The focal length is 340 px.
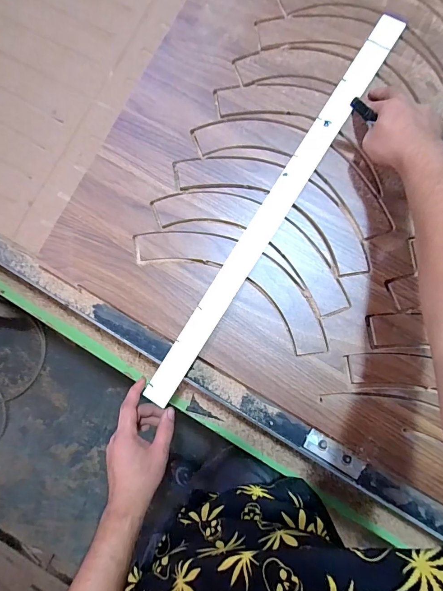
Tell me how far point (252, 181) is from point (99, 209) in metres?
0.27

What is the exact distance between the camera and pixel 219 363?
53.7cm

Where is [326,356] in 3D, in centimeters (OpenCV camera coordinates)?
(16.2, 9.4, 52.6)

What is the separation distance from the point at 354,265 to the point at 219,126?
319 mm

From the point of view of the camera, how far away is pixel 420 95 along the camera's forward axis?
54.3cm

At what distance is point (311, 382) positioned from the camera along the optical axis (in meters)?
0.52

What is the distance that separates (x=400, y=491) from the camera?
1.681 feet

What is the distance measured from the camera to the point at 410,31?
0.56 m

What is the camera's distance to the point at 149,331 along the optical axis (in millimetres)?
576

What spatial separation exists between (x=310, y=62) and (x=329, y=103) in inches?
3.12

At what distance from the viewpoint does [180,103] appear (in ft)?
1.92

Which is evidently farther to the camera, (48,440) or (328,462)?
(48,440)

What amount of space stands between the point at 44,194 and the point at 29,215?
4.7 cm

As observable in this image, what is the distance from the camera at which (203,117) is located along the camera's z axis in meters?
0.58

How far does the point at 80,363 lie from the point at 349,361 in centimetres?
125.6

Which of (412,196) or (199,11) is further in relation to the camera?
(199,11)

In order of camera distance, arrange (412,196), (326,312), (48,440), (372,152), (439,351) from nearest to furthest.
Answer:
(439,351)
(412,196)
(372,152)
(326,312)
(48,440)

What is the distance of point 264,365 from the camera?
532 millimetres

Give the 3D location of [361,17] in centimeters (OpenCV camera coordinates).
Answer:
(23.1, -45.7, 57.4)

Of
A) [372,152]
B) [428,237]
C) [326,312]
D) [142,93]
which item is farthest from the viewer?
[142,93]

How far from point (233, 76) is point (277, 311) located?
403 mm

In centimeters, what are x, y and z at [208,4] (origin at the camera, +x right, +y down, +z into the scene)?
(-2.4, -50.9, 60.3)

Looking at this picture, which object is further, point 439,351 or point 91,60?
point 91,60
